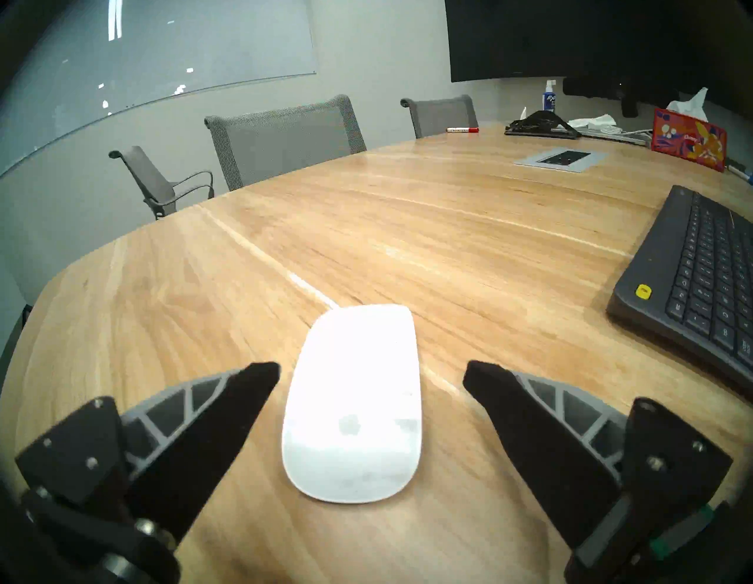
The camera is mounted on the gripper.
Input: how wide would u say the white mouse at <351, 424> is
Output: 5.6 cm
